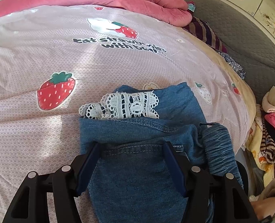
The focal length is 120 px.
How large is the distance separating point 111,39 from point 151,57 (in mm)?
105

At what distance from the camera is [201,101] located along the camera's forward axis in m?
0.24

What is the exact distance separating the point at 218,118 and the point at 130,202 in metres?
0.24

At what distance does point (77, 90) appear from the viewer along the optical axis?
6.23 inches

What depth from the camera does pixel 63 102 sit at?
14.2cm

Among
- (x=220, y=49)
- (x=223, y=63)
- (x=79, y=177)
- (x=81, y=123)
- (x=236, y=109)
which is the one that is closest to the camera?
(x=79, y=177)

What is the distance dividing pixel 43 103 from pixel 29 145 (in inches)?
2.31

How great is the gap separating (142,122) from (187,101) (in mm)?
93

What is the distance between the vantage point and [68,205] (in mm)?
40

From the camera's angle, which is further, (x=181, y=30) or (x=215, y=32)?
(x=215, y=32)

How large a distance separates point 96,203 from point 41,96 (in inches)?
5.83

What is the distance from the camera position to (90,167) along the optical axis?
8.0 cm

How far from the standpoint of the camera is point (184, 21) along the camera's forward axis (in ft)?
2.53

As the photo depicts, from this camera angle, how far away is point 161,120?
0.428ft

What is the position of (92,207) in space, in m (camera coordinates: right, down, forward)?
(-0.042, 0.093, 0.088)

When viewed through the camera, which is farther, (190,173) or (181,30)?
(181,30)

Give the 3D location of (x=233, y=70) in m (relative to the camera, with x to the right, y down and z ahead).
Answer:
(0.721, -0.305, 0.695)

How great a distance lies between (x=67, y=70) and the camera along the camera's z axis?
0.558 feet

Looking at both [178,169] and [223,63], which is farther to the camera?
[223,63]

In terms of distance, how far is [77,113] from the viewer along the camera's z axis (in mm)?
141

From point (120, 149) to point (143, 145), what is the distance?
0.02 metres

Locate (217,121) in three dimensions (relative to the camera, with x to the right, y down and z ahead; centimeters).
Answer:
(17.0, 2.0, 22.6)

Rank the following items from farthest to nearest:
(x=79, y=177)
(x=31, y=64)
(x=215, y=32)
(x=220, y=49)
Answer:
1. (x=215, y=32)
2. (x=220, y=49)
3. (x=31, y=64)
4. (x=79, y=177)
